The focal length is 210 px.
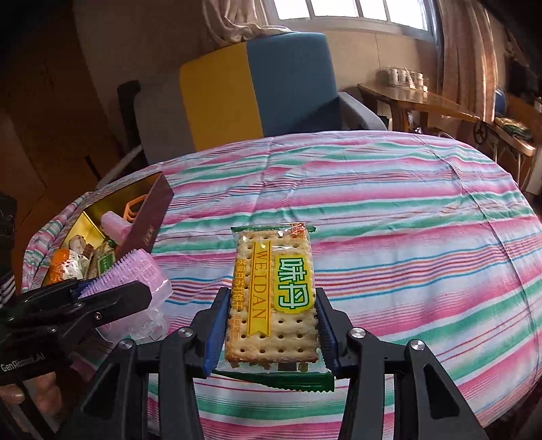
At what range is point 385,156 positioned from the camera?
1.025 ft

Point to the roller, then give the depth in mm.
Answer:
[136, 274], 122 mm

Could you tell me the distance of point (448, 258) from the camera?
16.2cm

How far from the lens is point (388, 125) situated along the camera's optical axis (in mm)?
924

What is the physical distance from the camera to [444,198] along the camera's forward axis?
8.66 inches

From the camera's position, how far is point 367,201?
0.249 metres

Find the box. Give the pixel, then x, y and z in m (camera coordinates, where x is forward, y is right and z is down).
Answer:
(149, 220), at (0.264, -0.174, -0.025)

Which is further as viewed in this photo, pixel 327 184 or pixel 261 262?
pixel 327 184

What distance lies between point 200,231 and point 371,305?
222mm

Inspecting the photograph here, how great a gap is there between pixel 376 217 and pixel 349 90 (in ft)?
3.733

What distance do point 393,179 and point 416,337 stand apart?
232 mm

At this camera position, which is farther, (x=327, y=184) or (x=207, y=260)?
(x=327, y=184)

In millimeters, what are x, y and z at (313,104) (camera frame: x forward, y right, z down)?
(774, 188, -595)

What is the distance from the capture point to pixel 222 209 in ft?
0.963

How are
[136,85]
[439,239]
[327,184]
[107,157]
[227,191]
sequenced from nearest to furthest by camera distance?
[439,239]
[327,184]
[227,191]
[136,85]
[107,157]

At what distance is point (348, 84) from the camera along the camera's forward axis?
2.966ft

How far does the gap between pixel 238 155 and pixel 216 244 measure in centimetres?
23.9

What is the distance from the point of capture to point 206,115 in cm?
85.8

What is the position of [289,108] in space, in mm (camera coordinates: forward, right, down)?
(800, 82, -581)
